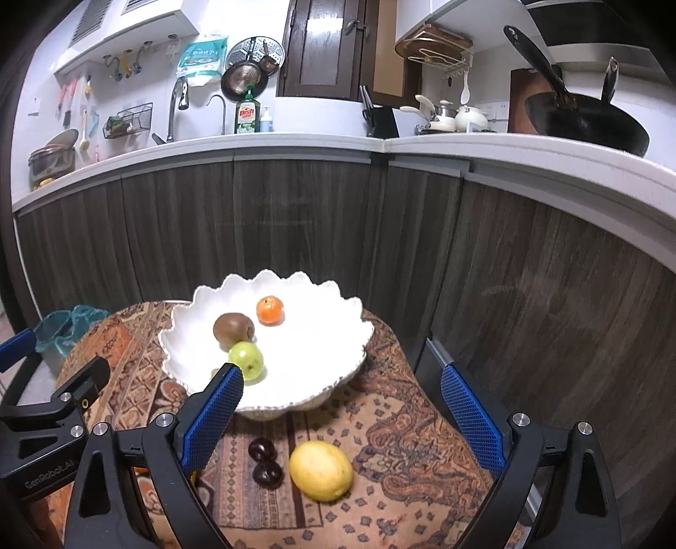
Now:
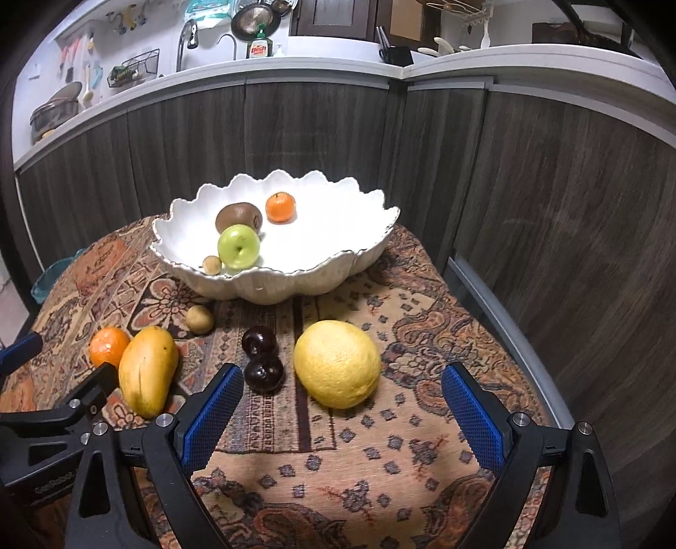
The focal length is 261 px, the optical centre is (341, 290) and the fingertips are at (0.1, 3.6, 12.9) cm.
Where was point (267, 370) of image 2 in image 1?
[270, 474]
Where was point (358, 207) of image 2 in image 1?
[339, 313]
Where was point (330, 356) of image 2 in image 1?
[315, 473]
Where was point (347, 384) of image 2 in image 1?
[328, 489]
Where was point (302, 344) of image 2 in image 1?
[295, 461]
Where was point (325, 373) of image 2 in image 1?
[312, 483]
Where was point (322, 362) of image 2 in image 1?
[310, 477]
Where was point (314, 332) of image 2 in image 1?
[303, 453]
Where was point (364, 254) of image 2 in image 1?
[344, 378]
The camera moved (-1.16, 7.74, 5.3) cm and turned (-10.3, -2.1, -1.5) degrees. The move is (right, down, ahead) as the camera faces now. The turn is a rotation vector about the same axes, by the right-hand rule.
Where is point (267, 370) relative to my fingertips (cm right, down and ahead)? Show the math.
Match in image 1: (270, 474)
Lens distortion: too large to triangulate
Estimated depth ≈ 16.7 cm
Right of the camera ≈ -5.0 cm
Down from the camera ≈ 5.4 cm
From the fingertips = (right, down, depth) − fingertips = (-5.0, 5.4, 16.7) − (0.1, 3.6, 12.9) = (-5.1, 1.8, 3.8) cm
Between the fingers? no
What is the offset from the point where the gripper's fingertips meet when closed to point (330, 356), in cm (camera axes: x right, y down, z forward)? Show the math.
Match in image 1: (315, 473)
Lens distortion: too large to triangulate
Estimated depth ≈ 14.6 cm
Right of the camera = (x − centre x) × depth / focal length = (330 − 341) × 14.6 / 261 = -0.6 cm
Down from the camera = (y − centre y) × depth / focal length = (356 − 290) × 14.6 / 261 = 3.7 cm
From the fingertips = (right, down, depth) − fingertips = (-0.6, 3.7, 14.6) − (0.1, 3.6, 12.9) = (-0.7, 0.1, 1.7) cm
Between the fingers? no
